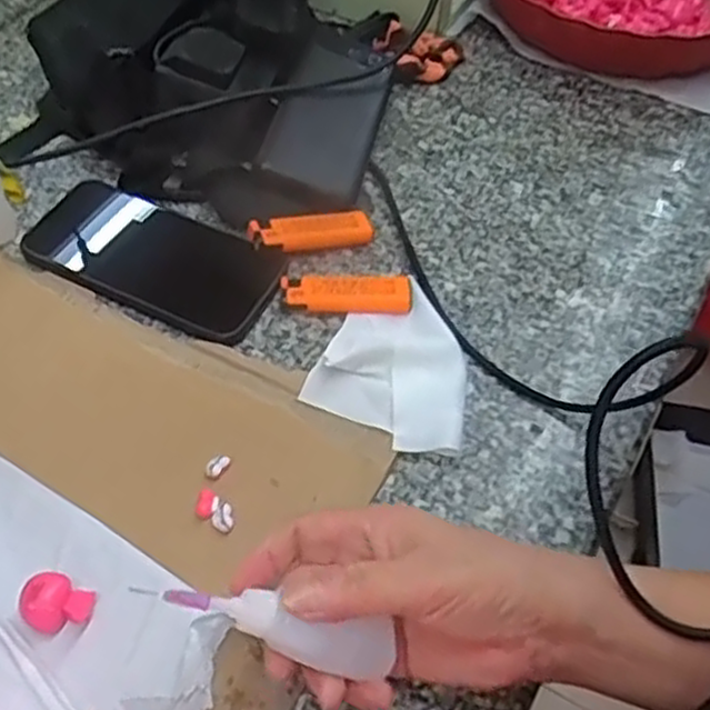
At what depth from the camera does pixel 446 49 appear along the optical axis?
0.671 m

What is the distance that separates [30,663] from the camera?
1.149ft

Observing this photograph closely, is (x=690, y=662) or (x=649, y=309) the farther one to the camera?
(x=649, y=309)

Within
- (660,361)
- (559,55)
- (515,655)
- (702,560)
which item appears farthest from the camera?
(702,560)

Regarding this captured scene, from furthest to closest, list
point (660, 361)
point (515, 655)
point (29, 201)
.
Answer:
point (29, 201) > point (660, 361) > point (515, 655)

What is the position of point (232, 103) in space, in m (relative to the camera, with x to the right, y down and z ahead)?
(-0.085, -0.173, 0.552)

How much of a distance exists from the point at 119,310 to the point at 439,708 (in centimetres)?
29.2

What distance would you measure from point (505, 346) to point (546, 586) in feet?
0.635

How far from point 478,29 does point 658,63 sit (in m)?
0.151

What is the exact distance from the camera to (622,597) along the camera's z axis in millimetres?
338

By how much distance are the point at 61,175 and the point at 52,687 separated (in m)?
0.366

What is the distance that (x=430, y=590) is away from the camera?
1.023 ft

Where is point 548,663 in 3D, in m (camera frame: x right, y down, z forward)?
(0.079, 0.127, 0.337)

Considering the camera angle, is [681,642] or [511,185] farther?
[511,185]

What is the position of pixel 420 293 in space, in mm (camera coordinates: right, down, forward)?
(41, -38, 510)

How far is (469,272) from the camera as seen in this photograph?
533 millimetres

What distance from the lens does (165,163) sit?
0.574 metres

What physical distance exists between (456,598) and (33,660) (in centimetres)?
19.1

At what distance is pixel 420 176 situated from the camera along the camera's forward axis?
1.933ft

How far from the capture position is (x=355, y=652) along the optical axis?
0.313m

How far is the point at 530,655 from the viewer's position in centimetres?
33.3

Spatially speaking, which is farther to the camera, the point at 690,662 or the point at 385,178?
the point at 385,178

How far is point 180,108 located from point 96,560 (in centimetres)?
31.6
